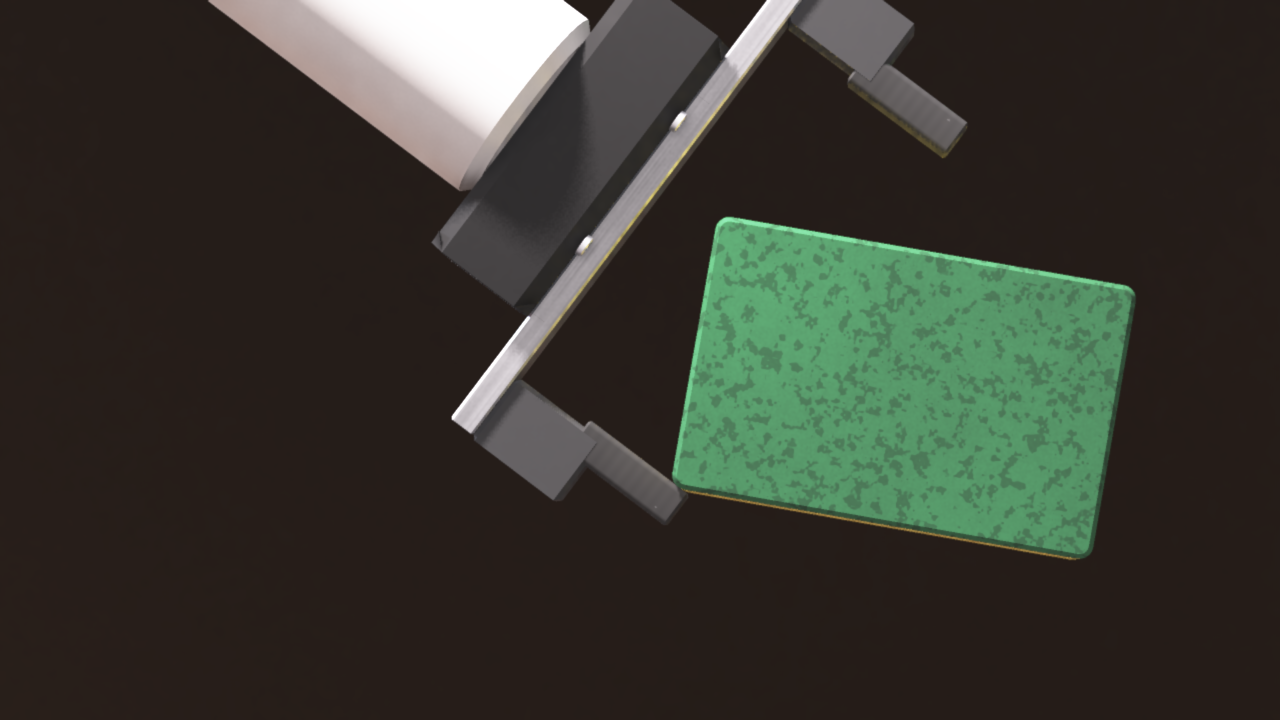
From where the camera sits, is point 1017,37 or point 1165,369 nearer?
point 1017,37

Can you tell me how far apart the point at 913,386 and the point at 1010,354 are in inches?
0.87

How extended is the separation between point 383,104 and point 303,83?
15.8 cm

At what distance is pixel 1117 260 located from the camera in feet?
4.791

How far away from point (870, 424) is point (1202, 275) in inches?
17.11

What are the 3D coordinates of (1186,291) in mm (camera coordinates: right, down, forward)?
(165, -21, 1493)

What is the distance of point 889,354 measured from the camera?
107.1 cm

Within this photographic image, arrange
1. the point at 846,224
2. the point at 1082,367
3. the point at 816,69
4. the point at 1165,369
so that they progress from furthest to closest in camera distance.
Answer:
the point at 1165,369
the point at 846,224
the point at 816,69
the point at 1082,367

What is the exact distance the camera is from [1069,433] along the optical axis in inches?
42.07

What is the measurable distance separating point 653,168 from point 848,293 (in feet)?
0.170

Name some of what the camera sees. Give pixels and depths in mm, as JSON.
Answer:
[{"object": "sponge", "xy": [904, 388], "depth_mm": 1070}]

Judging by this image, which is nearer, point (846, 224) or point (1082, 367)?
point (1082, 367)

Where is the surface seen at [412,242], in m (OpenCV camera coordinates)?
(-0.061, -0.031, 1.326)

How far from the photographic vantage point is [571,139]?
108.0cm

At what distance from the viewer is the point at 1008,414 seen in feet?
3.508

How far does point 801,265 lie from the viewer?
1072 millimetres

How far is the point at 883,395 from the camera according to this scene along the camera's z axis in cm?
107.0

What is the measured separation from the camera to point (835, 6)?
3.562 ft
